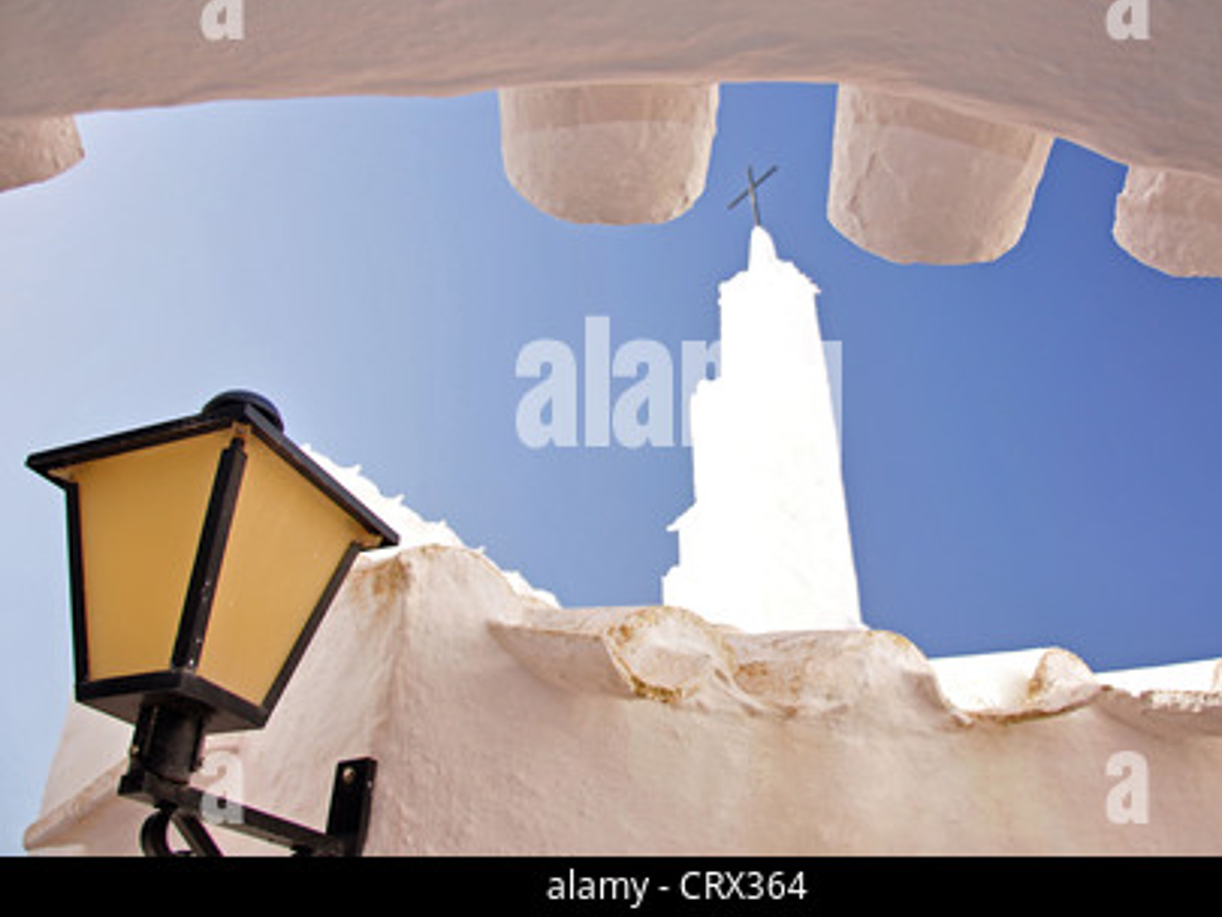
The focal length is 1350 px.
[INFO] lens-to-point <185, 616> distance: 104.9 cm.
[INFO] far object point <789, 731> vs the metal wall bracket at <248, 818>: Point <789, 731>.
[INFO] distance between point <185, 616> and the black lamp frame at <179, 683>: 5.2 cm.
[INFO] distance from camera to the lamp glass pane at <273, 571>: 114.7 cm.
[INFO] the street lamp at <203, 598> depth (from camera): 105.4 cm.
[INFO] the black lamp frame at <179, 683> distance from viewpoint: 102.9 cm.
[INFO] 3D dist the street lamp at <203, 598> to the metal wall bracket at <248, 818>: 20.2 cm.
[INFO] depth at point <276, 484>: 113.8 cm.
